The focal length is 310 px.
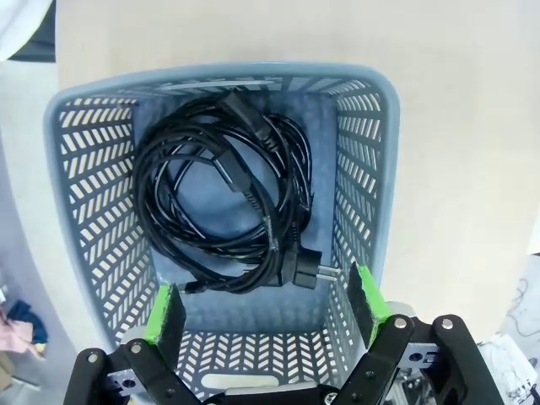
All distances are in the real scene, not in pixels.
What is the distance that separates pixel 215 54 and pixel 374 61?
5.90 inches

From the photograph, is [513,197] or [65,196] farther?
[513,197]

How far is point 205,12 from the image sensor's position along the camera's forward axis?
0.24 meters

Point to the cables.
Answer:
[224,194]

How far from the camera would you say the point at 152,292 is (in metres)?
0.32

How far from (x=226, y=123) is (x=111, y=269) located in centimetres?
16.3

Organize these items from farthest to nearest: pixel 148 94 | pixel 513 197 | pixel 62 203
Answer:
pixel 513 197 > pixel 148 94 > pixel 62 203

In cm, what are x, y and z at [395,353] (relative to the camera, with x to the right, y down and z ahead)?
(3.8, 4.5, 8.2)

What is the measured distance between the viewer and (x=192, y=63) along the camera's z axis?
265 mm

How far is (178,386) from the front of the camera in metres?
0.07

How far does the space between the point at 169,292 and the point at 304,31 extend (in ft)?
0.81

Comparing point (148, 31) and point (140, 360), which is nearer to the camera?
point (140, 360)

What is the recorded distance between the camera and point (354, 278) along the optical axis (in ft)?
0.46

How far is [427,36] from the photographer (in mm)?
245

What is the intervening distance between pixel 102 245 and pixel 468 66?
1.298 feet

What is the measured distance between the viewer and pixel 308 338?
0.35 meters

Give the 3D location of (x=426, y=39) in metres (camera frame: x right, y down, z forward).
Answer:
(0.155, -0.168, 0.247)

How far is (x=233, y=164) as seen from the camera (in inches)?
9.22
